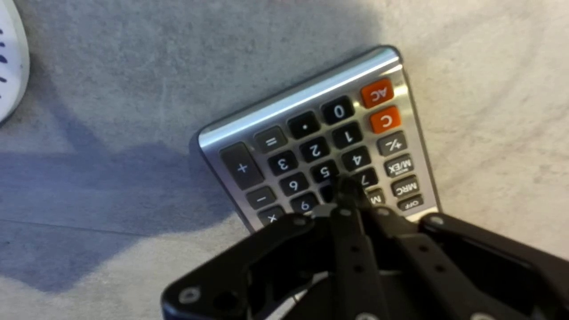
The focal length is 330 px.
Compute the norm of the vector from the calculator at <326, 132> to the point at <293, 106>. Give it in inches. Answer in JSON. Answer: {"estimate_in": 0.8}
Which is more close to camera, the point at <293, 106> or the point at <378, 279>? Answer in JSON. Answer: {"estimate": "point at <378, 279>"}
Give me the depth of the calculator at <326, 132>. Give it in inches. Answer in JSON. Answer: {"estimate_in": 6.1}
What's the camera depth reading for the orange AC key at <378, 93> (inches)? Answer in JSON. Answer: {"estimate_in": 5.8}
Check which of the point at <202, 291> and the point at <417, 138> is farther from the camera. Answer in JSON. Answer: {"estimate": "point at <417, 138>"}
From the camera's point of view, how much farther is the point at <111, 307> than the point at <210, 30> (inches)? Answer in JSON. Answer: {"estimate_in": 3.6}
